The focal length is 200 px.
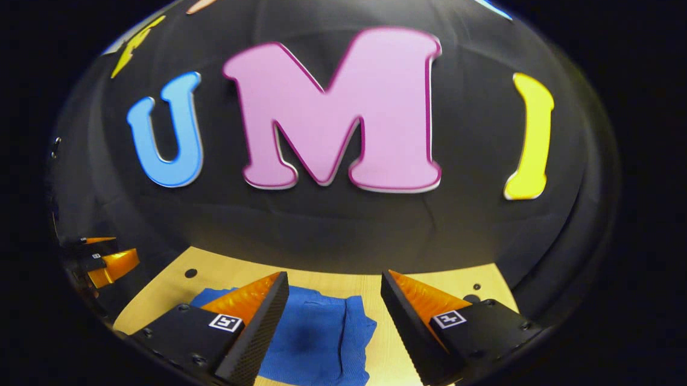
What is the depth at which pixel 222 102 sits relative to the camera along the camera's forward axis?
248 millimetres

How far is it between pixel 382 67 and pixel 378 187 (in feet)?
0.694

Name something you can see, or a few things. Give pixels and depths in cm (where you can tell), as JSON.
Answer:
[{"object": "tabletop", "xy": [485, 279]}, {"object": "black cloth wall", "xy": [328, 225], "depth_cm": 38.7}]

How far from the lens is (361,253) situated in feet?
1.432

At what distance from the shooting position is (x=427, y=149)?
266 millimetres

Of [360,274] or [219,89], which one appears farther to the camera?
[360,274]

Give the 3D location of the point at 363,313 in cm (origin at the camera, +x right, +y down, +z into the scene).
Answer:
(5.1, 30.8, 35.7)

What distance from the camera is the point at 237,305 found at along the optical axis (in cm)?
7.9

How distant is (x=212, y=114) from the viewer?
10.23 inches

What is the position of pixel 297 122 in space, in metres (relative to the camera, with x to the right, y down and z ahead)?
(-0.067, -0.119, 0.264)

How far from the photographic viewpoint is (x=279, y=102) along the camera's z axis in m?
0.249

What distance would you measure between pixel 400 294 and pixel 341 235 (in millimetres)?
304

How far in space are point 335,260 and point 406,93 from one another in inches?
17.29

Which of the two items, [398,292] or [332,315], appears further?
[332,315]

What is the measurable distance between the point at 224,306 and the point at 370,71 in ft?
1.032

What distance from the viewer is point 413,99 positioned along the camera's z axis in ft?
0.757

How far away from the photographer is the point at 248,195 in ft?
1.181

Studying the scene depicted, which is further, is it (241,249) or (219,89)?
(241,249)
